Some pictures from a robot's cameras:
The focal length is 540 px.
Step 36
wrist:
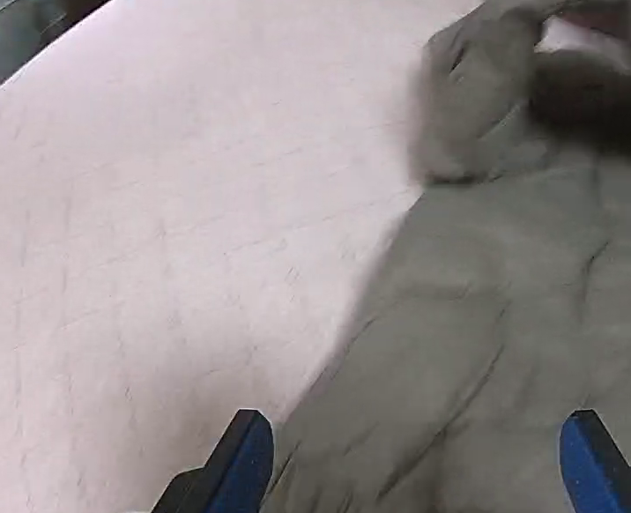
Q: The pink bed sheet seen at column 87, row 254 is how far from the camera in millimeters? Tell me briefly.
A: 332 millimetres or so.
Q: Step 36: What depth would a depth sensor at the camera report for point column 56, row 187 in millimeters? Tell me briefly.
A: Roughly 387 millimetres.
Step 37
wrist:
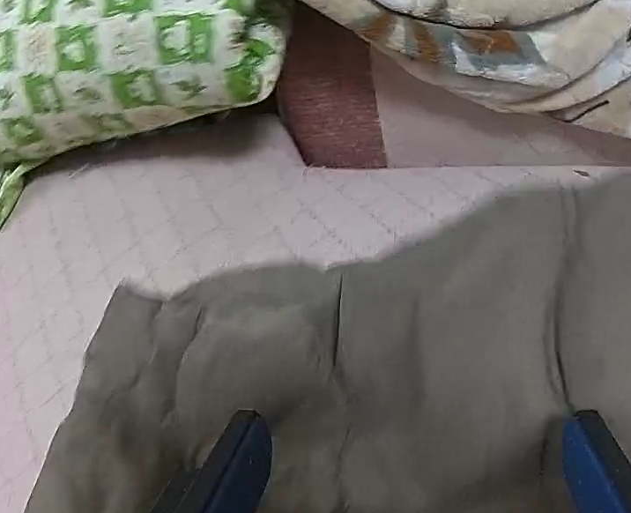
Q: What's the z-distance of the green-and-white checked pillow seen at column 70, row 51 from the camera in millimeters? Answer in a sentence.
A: It's roughly 370 millimetres from the lens.
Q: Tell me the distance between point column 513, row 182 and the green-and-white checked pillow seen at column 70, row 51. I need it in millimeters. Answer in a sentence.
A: The distance is about 376 millimetres.
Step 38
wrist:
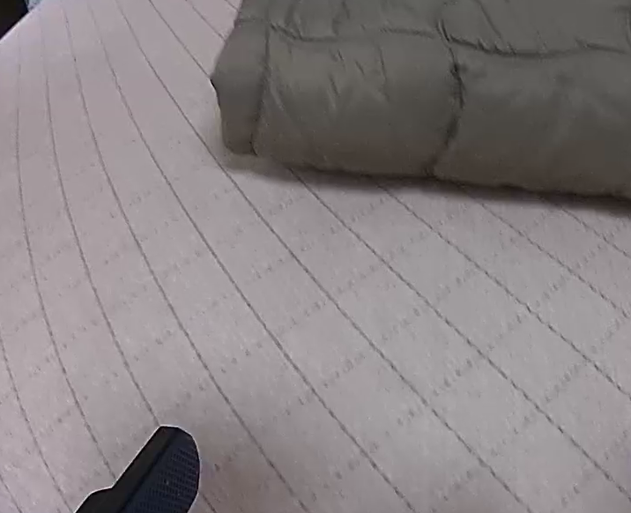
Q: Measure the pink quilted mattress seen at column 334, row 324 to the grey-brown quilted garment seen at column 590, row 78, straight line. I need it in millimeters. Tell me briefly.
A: ~168 millimetres
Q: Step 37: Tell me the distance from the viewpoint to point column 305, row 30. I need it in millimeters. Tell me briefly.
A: Close to 430 millimetres.
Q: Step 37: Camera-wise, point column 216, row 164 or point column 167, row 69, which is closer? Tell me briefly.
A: Point column 167, row 69, it seems.
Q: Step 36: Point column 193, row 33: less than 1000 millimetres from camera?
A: yes
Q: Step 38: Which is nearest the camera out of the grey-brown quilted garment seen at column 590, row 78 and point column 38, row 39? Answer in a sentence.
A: The grey-brown quilted garment seen at column 590, row 78 is closer.
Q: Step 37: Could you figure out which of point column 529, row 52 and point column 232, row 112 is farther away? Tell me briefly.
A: Looks like point column 232, row 112.
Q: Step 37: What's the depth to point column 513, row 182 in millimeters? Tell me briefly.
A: Looks like 430 millimetres.
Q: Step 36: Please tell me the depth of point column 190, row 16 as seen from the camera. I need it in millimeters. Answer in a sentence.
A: It's 556 millimetres away.
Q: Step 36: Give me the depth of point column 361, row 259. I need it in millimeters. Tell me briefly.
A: Depth: 308 millimetres.
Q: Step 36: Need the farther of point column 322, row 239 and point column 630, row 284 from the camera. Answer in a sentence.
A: Point column 322, row 239 is further.
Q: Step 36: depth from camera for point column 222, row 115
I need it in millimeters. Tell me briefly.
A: Depth: 422 millimetres.
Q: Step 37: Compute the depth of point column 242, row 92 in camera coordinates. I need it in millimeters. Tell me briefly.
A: About 377 millimetres from the camera.
